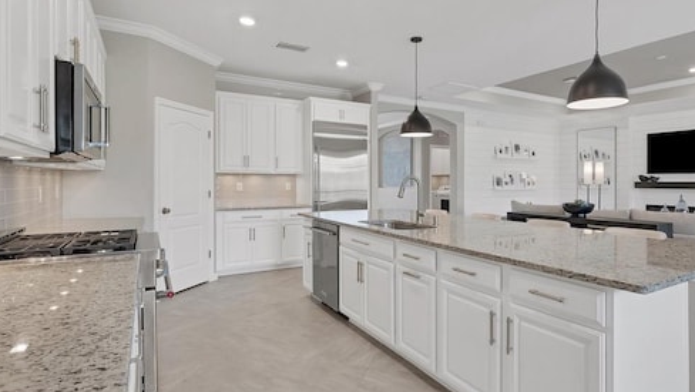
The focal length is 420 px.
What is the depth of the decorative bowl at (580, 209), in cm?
464.1
